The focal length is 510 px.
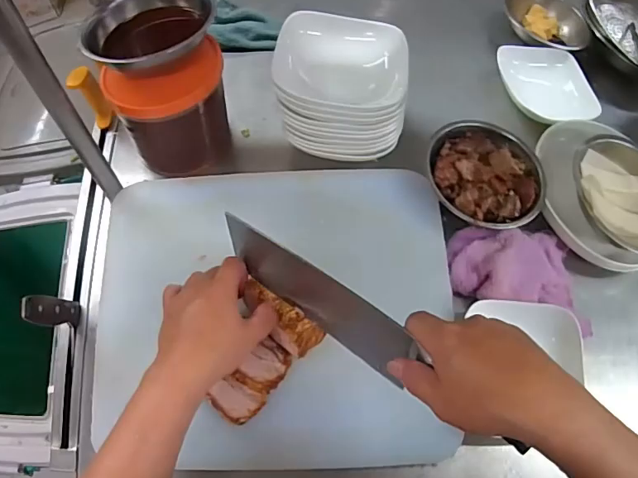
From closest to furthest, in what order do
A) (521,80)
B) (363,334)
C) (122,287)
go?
(363,334) < (122,287) < (521,80)

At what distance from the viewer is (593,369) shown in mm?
558

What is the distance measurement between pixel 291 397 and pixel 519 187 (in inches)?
14.67

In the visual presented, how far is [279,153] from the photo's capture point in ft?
2.277

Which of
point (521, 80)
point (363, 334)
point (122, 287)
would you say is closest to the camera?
point (363, 334)

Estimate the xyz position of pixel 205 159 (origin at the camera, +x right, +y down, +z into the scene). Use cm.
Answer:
(-14.7, -10.8, 65.8)

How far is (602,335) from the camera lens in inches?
22.38

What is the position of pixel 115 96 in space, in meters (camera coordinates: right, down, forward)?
(-0.232, -0.177, 0.549)

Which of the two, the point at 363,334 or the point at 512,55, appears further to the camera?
the point at 512,55

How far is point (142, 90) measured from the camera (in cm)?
54.8

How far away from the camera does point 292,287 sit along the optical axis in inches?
18.64

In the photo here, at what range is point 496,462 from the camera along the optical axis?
19.39 inches

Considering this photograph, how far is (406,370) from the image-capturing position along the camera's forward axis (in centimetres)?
34.9

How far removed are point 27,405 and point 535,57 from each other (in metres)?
1.129

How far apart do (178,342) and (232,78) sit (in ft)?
1.514

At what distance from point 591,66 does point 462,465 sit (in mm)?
745

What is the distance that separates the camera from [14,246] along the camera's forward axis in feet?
2.796

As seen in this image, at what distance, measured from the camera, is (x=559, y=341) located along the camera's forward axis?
1.690 feet

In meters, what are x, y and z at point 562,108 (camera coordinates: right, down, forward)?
(0.368, -0.213, 0.696)

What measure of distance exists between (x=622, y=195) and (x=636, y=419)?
0.928 feet

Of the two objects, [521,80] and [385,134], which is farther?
[521,80]

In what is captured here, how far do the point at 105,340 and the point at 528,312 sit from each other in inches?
18.33
